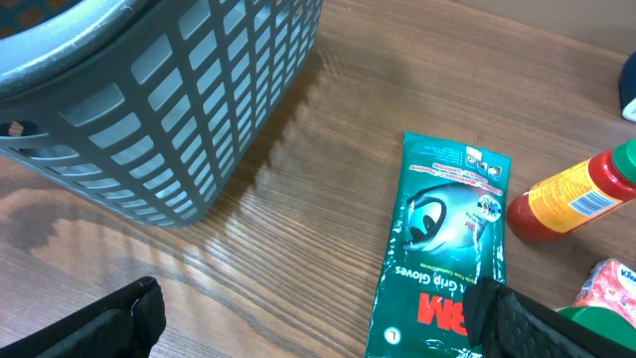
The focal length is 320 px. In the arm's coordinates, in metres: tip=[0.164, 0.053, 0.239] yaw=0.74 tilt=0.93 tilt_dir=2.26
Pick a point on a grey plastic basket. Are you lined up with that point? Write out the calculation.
Grey plastic basket: pixel (140, 98)
Spot straight below the gripper: (301, 330)
Offset right in the image ~ -0.089 m
Offset up in the image ~ 0.098 m
Image right, in the arm's axes = (cos(yaw), sin(yaw)) = (cos(0.74), sin(0.74)) = (0.738, 0.674)
Image up, in the arm's axes = (-sin(yaw), cos(yaw)) = (-0.674, 0.738)
Move = offset right * image right + offset up * image up = -0.089 * (0.738, 0.674) + 0.098 * (-0.674, 0.738) = (-0.132, 0.012) m
Goal = tip + move = (0.164, 0.053) + (-0.132, 0.012) = (0.032, 0.065) m
Distance to move = sqrt((-0.132)**2 + 0.012**2) = 0.133 m
Lined up (within 0.02 m)? 0.133 >= 0.02, so no
